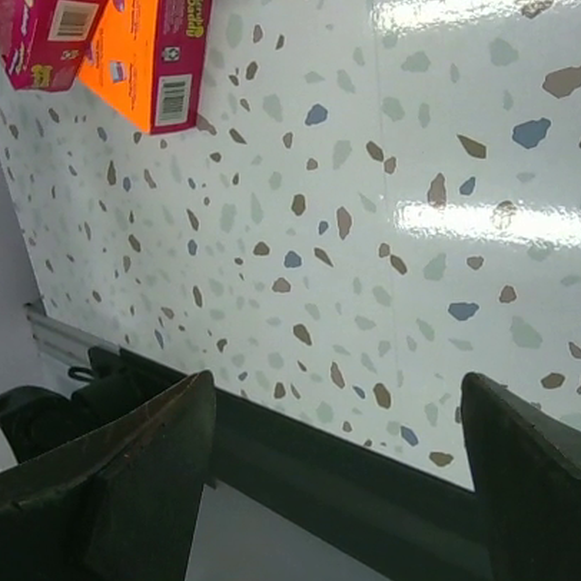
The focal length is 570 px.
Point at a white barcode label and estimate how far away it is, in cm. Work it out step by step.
Location: (75, 16)
Opposite edges: (52, 19), (92, 24)
Span in the image = sqrt((92 - 52)^2 + (24 - 19)^2) = 40 px
True span ≈ 2.5 cm
Distance = focal length * true span / span in the image = 570 * 2.5 / 40 = 35.6 cm
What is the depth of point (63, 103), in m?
0.537
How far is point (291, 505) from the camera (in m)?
0.501
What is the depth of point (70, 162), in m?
0.570
